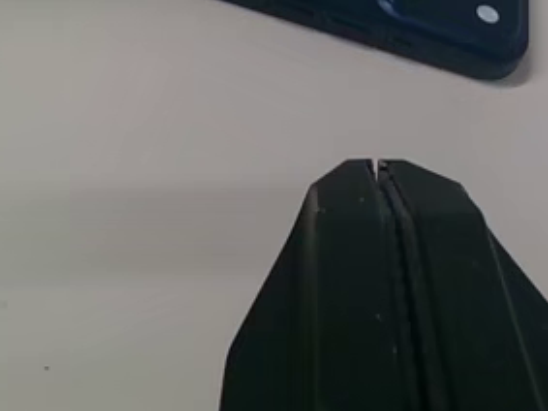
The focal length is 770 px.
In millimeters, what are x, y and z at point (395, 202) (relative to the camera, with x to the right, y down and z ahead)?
(13, 0, 79)

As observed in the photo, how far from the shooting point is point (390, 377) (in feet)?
0.206

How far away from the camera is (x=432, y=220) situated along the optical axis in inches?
2.95

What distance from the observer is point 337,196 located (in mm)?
82

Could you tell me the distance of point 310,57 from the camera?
0.201 metres

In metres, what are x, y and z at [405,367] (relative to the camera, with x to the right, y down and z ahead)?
(0.011, 0.013, 0.064)

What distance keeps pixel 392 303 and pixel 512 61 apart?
0.145 meters

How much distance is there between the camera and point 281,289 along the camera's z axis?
7.4 centimetres

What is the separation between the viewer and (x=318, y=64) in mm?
199

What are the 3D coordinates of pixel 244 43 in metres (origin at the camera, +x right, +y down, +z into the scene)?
(-0.008, -0.042, 0.198)

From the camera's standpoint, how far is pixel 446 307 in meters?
0.067

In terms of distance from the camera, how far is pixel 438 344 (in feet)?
0.212

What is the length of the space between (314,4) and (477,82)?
53mm

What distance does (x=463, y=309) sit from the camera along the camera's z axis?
0.218ft
